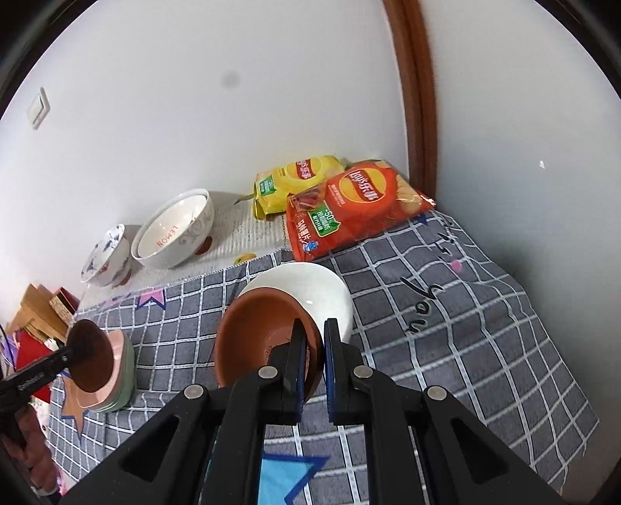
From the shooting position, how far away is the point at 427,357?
8.09 inches

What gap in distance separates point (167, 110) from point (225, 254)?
0.319 meters

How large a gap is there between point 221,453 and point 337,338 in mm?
69

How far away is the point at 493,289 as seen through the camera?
22.0 cm

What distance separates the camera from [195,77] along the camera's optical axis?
298mm

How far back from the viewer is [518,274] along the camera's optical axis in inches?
11.53

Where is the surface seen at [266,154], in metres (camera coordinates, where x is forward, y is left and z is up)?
(0.450, 0.102, 0.227)

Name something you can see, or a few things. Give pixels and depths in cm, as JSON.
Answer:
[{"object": "terracotta bowl", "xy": [260, 338], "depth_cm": 12.9}, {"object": "white bowl", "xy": [311, 288], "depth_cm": 24.9}, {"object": "green plate", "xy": [126, 373], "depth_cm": 23.5}]

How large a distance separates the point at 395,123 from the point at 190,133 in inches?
17.06

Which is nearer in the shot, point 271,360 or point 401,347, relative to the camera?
point 271,360

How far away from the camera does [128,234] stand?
48.8 cm

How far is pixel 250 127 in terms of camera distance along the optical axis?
401mm

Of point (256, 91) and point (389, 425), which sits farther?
point (256, 91)

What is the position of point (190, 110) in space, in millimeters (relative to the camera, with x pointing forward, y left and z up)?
(344, 242, 297)

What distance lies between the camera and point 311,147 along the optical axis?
456 mm

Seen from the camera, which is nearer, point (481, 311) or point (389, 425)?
point (389, 425)

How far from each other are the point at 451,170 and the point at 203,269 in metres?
0.509

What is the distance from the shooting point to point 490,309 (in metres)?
0.205
